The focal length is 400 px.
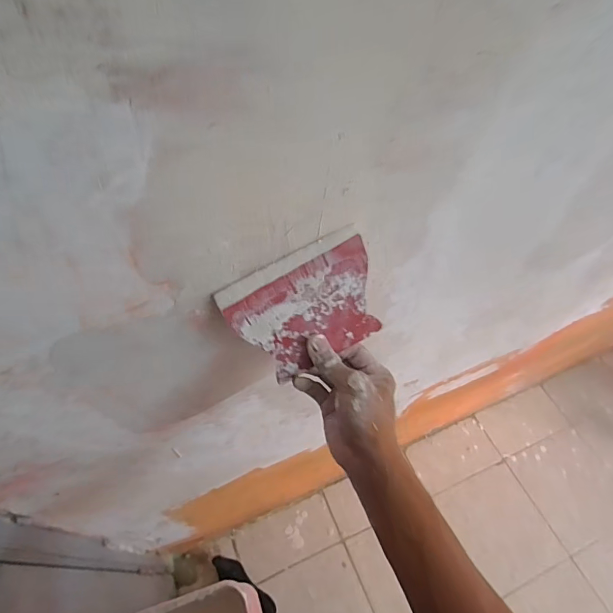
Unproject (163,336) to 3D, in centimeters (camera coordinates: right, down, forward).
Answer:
(-11.6, 2.4, 32.6)

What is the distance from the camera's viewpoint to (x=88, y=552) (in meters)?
0.655

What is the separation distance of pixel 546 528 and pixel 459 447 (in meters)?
0.321

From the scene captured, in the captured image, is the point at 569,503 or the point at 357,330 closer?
the point at 357,330

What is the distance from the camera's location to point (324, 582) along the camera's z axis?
1114 millimetres

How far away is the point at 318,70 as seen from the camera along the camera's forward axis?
207 millimetres

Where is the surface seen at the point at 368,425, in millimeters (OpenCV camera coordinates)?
(49, 95, 321)

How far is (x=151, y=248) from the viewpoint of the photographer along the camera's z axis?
0.829ft

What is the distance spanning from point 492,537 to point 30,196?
55.81 inches

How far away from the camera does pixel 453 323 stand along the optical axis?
1.945ft

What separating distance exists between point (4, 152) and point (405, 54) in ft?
0.666

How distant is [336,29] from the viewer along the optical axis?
7.64 inches

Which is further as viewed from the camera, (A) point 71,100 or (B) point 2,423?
(B) point 2,423

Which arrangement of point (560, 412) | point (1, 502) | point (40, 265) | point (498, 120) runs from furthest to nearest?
point (560, 412) > point (1, 502) > point (498, 120) > point (40, 265)

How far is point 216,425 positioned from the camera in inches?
20.40

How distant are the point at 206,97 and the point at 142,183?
0.186ft

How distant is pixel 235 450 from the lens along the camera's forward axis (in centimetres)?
61.8

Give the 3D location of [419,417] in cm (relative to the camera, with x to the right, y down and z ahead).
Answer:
(36.1, 35.5, 128.2)

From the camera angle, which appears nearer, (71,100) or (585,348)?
(71,100)

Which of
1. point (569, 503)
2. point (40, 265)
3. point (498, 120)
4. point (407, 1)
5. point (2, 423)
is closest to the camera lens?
point (407, 1)

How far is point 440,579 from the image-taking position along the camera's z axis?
306 millimetres

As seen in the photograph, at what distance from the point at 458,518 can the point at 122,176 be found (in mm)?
1339

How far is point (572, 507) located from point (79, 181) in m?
1.554
